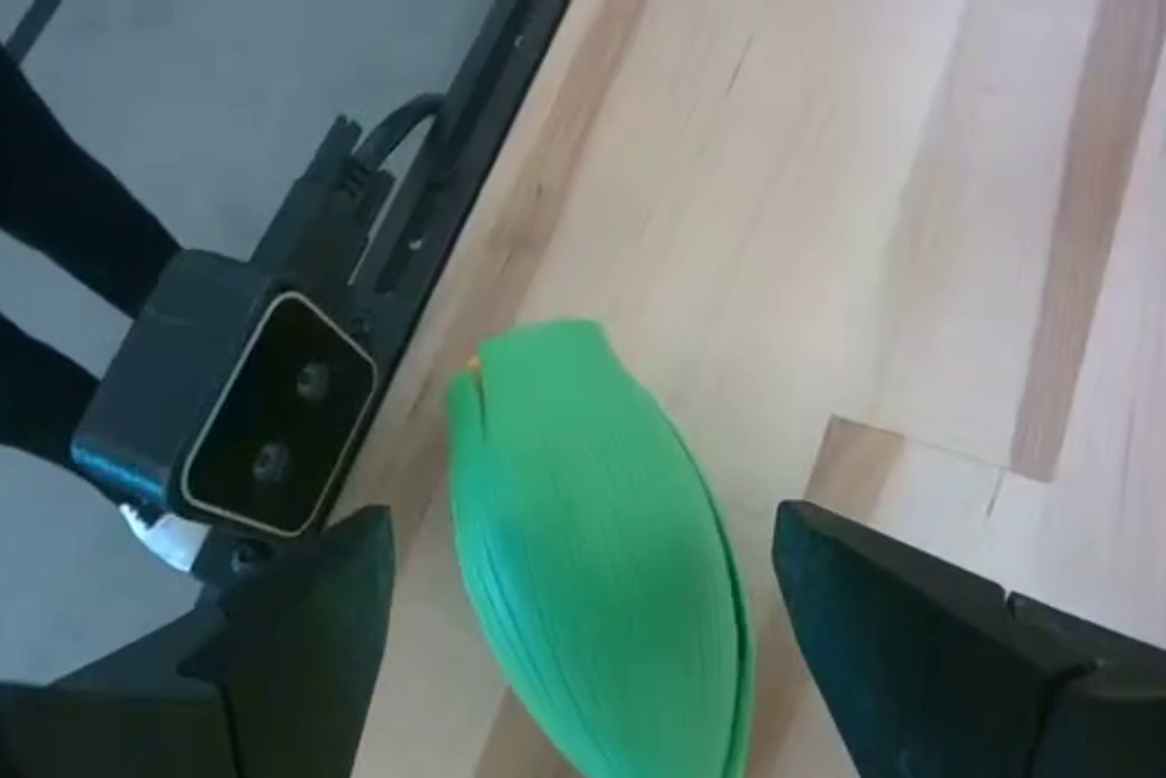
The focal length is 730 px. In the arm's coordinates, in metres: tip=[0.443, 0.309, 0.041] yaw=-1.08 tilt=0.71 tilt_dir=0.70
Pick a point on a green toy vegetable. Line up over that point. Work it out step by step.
Green toy vegetable: pixel (598, 567)
Where the gripper would land: (589, 533)
Gap right in the image: about 0.001 m
Gap up in the image: about -0.005 m
Image right, in the arm's axes = (cos(yaw), sin(yaw)) = (cos(-1.08), sin(-1.08)) = (0.471, -0.882)
Image up, in the arm's axes = (-sin(yaw), cos(yaw)) = (0.882, 0.471)
Move = gap right * image right + gap up * image up = 0.001 * (0.471, -0.882) + (-0.005) * (0.882, 0.471) = (-0.004, -0.003) m
Target = tip + move = (0.443, 0.309) + (-0.004, -0.003) = (0.439, 0.306) m
Length of the move = sqrt((-0.004)^2 + (-0.003)^2) = 0.005 m
Lined up already (within 0.02 m)? 0.005 < 0.02, so yes
